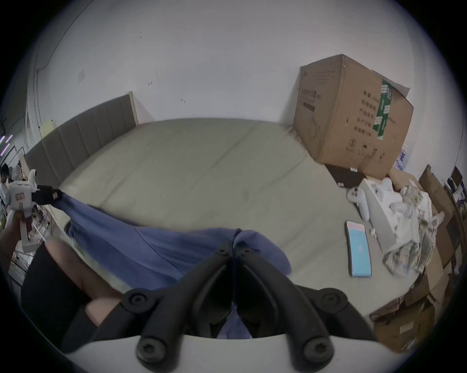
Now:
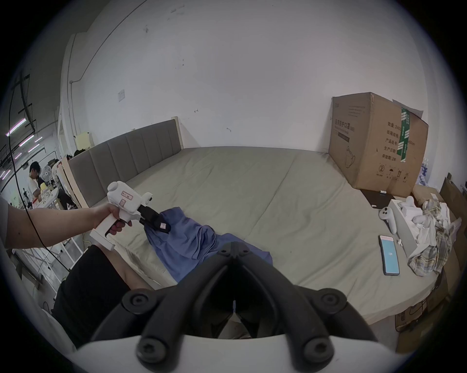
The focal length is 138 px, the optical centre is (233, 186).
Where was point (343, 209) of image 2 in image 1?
[299, 187]
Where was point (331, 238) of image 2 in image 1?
[276, 225]
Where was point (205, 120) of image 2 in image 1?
[159, 92]
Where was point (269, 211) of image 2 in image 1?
[199, 188]
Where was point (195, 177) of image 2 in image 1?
[135, 154]
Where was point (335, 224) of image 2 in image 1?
[285, 206]
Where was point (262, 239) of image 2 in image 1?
[181, 223]
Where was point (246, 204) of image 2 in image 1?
[175, 180]
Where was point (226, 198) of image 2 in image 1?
[157, 174]
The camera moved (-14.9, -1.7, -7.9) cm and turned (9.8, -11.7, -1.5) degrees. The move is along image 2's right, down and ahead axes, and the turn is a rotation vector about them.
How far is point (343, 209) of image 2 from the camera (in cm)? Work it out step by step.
In image 1: (299, 187)
Lens distortion: too large to triangulate
Depth by eye ≈ 43.6 cm
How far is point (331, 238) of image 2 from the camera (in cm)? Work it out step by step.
In image 1: (276, 225)
Lens distortion: too large to triangulate
Depth by eye ≈ 34.3 cm
